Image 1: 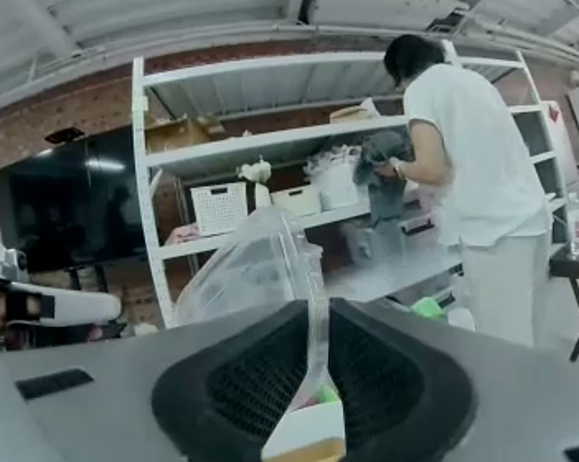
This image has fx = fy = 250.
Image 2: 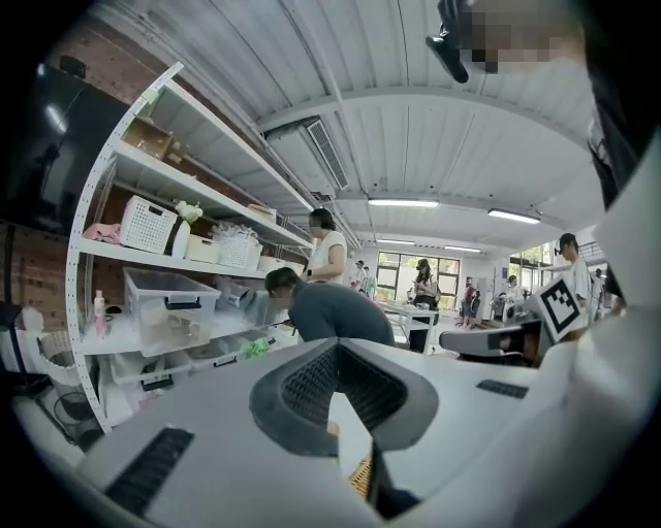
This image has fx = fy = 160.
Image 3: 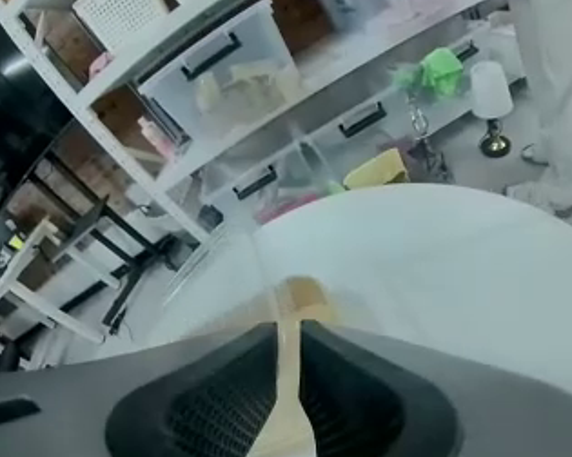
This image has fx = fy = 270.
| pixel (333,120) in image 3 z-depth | 0.9 m |
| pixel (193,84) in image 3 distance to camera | 0.7 m |
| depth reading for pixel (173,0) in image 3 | 0.7 m |
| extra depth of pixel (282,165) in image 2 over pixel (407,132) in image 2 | 0.5 m |
